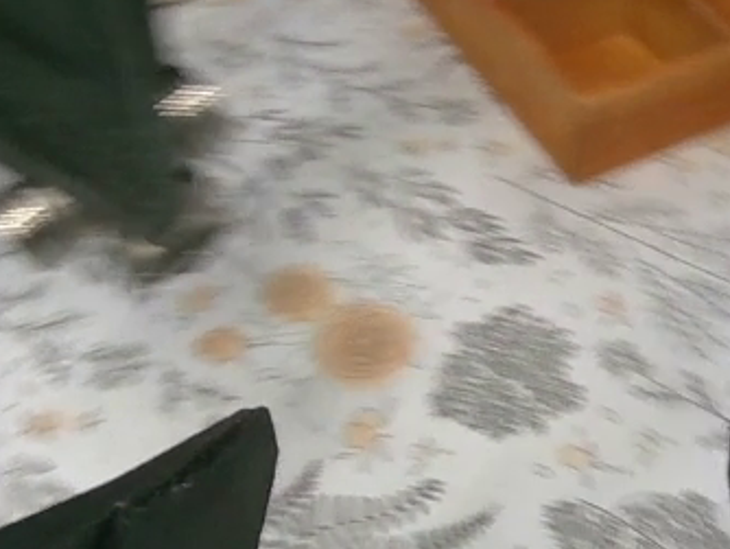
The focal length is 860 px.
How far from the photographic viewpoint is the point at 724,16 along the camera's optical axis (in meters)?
0.452

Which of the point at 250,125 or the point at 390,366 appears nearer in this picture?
the point at 390,366

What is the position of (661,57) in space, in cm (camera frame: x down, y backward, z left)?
(-11.3, -43.2, -15.3)

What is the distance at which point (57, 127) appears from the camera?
181 mm

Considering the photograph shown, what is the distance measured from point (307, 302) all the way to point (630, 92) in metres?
0.162

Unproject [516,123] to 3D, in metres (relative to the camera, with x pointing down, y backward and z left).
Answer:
(-0.074, -0.420, -0.075)

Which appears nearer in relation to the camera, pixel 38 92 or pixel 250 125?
pixel 38 92

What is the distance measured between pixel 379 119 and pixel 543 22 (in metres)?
0.095

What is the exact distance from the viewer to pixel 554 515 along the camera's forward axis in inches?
11.19

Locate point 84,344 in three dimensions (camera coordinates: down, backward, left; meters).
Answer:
(0.029, -0.362, 0.110)

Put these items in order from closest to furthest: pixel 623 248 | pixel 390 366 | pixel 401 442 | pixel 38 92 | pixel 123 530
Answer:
pixel 123 530 → pixel 38 92 → pixel 401 442 → pixel 390 366 → pixel 623 248

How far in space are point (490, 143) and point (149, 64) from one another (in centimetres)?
25.4

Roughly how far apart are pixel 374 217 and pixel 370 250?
0.020m

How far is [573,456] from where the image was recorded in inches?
11.72

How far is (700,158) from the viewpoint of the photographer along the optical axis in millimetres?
390

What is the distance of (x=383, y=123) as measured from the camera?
16.96 inches

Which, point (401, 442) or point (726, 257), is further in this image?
point (726, 257)

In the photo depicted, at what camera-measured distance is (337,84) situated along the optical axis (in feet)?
1.497

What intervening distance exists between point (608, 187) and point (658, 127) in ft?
0.115

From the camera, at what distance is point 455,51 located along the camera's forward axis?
46.5 centimetres

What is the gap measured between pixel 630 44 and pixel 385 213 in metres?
0.171

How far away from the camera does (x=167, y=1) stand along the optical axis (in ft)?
1.700

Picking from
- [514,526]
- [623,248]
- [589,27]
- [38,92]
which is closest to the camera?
[38,92]
